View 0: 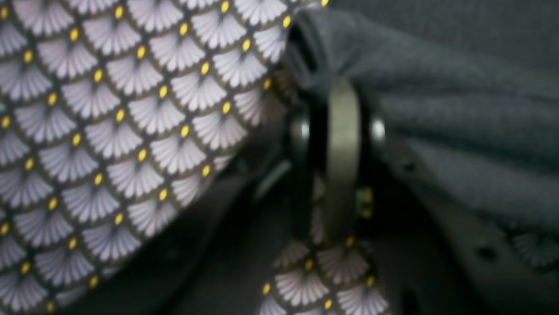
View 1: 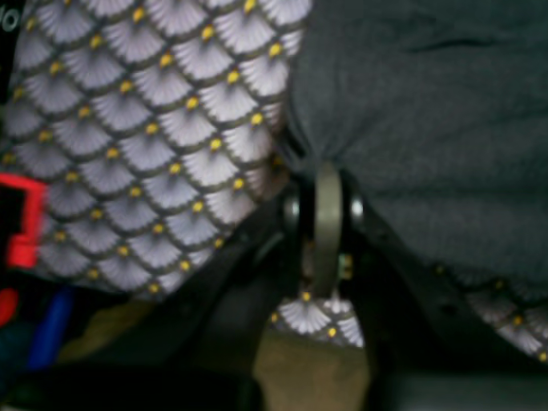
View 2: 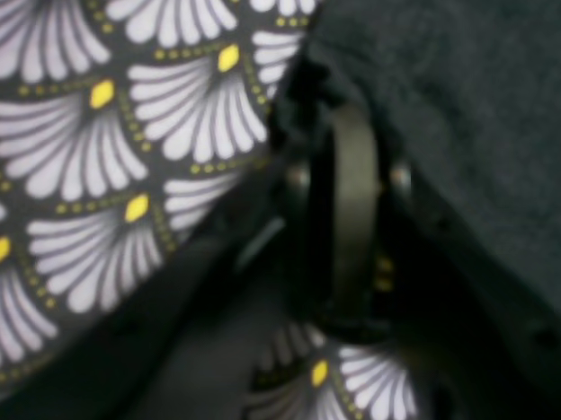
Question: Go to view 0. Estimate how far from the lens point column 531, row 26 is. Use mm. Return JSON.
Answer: {"value_mm": 213}

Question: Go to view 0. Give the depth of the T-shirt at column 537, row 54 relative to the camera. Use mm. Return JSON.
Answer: {"value_mm": 213}

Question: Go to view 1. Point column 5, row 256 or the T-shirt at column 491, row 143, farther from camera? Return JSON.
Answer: {"value": "point column 5, row 256"}

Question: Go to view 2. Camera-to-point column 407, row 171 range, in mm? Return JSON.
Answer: {"value_mm": 93}

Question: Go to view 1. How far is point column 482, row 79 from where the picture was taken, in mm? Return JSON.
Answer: {"value_mm": 159}

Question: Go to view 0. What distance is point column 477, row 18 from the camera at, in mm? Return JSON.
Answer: {"value_mm": 215}

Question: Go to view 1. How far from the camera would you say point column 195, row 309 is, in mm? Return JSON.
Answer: {"value_mm": 63}

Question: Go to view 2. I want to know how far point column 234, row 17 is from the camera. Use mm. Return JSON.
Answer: {"value_mm": 100}

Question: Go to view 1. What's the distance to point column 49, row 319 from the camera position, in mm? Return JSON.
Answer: {"value_mm": 272}

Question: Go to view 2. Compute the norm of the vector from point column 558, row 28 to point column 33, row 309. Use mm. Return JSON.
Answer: {"value_mm": 131}

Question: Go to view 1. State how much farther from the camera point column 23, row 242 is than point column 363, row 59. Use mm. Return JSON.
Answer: {"value_mm": 43}

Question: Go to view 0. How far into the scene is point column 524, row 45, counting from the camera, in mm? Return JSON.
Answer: {"value_mm": 214}

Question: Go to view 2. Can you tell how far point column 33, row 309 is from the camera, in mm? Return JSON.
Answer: {"value_mm": 102}

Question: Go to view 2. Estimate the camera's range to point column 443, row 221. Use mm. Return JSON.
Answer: {"value_mm": 83}

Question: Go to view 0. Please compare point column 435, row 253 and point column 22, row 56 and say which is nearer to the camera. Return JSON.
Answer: {"value": "point column 435, row 253"}

